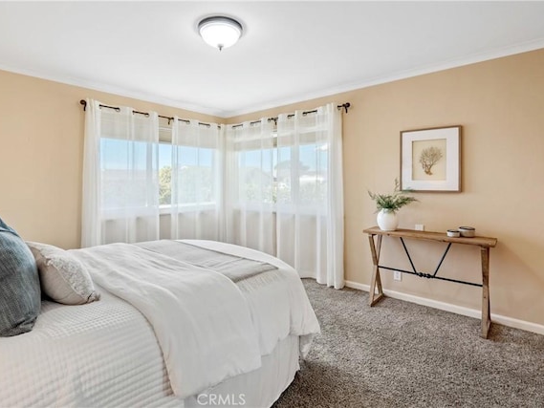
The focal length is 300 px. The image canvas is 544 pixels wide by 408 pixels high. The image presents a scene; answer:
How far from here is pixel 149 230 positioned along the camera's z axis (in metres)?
4.04

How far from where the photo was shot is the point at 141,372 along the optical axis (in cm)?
116

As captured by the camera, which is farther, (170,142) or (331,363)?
(170,142)

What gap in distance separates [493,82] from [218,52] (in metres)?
2.56

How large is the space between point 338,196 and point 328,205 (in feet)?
0.58

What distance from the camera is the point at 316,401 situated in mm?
1795

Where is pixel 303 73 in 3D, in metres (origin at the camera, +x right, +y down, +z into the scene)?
(0.34, -1.44, 3.36)

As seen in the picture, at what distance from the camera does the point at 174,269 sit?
1.83 m

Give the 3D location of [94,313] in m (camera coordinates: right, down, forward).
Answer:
(-0.75, 0.46, 1.26)

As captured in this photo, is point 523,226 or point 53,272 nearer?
point 53,272

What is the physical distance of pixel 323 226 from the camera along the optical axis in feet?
13.0

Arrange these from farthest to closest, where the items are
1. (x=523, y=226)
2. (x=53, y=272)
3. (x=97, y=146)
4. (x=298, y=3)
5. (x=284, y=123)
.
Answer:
(x=284, y=123) → (x=97, y=146) → (x=523, y=226) → (x=298, y=3) → (x=53, y=272)

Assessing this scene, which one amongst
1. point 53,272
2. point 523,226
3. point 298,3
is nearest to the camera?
point 53,272

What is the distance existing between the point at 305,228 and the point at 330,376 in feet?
7.61

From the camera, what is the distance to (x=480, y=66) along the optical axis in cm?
294

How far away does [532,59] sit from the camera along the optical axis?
107 inches

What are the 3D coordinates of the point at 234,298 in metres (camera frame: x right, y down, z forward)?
(-0.19, 0.49, 1.56)

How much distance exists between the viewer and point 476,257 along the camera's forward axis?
9.86 feet

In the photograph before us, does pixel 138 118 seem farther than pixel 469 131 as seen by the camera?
Yes

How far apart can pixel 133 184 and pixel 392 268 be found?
332 cm

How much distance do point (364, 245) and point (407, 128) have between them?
1421mm

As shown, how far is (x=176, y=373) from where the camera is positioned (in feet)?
3.97

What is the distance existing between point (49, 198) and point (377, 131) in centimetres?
378
